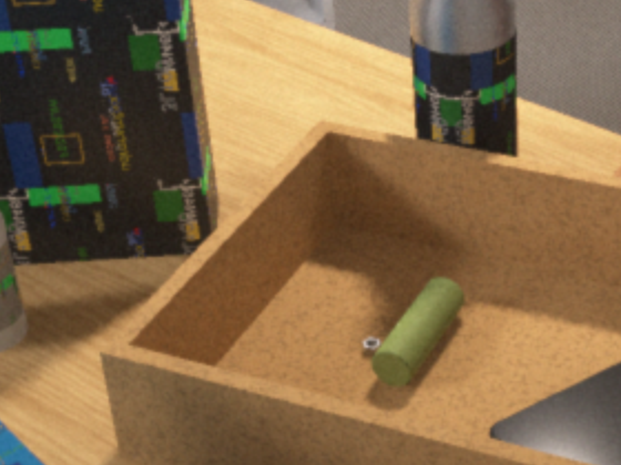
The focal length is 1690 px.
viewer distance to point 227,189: 1.18 m
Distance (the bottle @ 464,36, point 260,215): 0.17 m
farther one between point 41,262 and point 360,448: Point 41,262
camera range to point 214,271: 0.98 m
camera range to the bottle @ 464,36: 1.03 m
